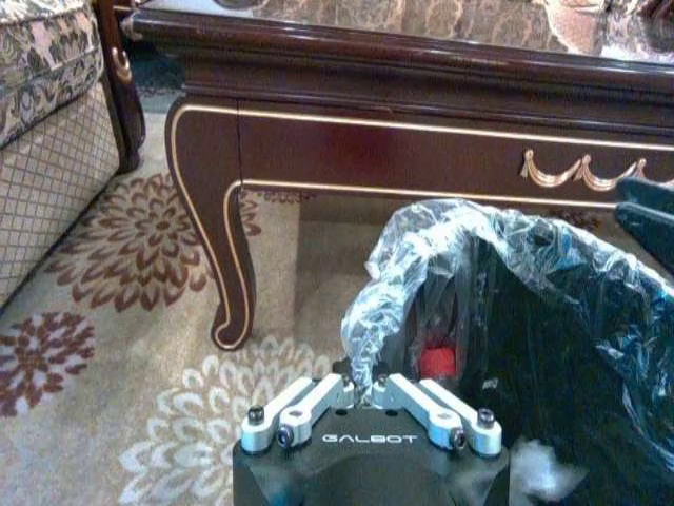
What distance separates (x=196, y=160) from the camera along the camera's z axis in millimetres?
574

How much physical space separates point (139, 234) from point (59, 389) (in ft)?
1.384

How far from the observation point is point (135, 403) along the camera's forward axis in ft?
2.179

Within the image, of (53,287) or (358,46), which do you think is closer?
(358,46)

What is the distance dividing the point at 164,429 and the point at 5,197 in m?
0.513

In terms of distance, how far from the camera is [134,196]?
1.139 m

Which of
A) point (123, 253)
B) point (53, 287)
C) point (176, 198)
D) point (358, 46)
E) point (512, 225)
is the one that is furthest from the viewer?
point (176, 198)

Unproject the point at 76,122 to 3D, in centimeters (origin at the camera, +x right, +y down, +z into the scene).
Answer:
(-72.5, -26.4, 92.5)

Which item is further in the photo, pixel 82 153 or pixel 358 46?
pixel 82 153

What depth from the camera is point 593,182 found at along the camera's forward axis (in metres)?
0.648

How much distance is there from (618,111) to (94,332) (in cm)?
110.1

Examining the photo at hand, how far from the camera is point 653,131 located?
0.609 metres

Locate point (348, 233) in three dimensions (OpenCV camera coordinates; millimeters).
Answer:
(20, -47, 1116)

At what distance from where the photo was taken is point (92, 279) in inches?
34.29

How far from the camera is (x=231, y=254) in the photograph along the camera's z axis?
659 millimetres

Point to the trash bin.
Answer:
[548,316]

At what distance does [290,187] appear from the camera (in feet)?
1.990

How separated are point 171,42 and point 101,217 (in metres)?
0.768
